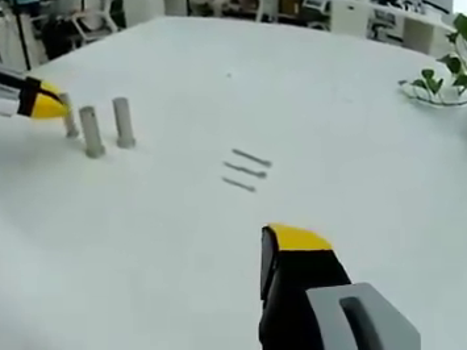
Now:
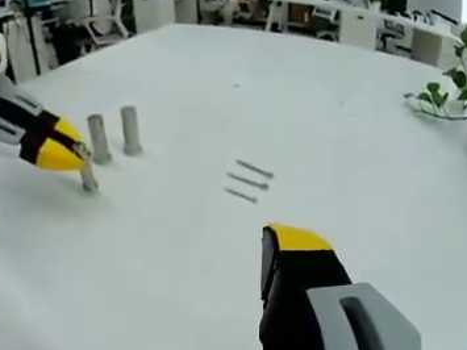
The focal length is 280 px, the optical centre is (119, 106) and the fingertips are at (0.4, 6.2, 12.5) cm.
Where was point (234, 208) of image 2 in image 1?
[230, 197]
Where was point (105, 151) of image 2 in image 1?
[98, 144]
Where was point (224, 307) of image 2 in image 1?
[222, 301]
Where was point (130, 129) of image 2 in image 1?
[123, 121]
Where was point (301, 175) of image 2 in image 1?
[296, 164]
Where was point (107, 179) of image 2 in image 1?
[100, 170]
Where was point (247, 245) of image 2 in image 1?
[246, 235]
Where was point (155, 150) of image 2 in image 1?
[148, 142]
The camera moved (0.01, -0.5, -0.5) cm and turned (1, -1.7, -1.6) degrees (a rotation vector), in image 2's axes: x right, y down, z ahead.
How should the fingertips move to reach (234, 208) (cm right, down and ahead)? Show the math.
Same point in image 1: (230, 197)
Lens distortion: too large to triangulate
Depth by eye ≈ 25.9 cm
Right of the camera ≈ 11.9 cm
Down from the camera ≈ 10.5 cm
From the fingertips = (right, down, depth) - fingertips = (11.9, 10.5, 25.9) - (0.4, 6.2, 12.5) = (11.5, 4.3, 13.4) cm
Would closing now pinch that exact spot? no
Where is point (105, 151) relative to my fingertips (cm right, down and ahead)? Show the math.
Same point in image 1: (98, 144)
Lens distortion: small
With the camera's turn undone = (98, 144) rotated by (-1, 1.7, 1.6) degrees = (105, 148)
Disparity in y = 148 - 151 = -3 px, too small to triangulate
Depth by eye ≈ 35.6 cm
Right of the camera = (x - centre x) · depth / focal length = (105 - 119) · 35.6 / 280 = -1.8 cm
Down from the camera = (y - centre y) · depth / focal length = (151 - 106) · 35.6 / 280 = 5.7 cm
From the fingertips = (right, down, depth) - fingertips = (-1.8, 5.7, 35.6) - (0.4, 6.2, 12.5) = (-2.2, -0.5, 23.1) cm
Would closing now pinch that exact spot? no
